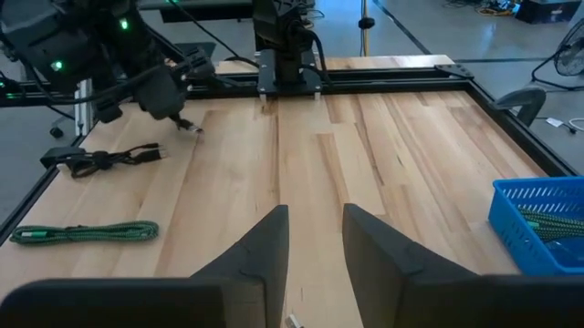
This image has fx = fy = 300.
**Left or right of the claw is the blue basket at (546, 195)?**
right

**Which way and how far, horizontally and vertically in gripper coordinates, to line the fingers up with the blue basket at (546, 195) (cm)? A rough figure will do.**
29 right and 10 down

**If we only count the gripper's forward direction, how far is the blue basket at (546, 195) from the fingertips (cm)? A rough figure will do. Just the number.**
22

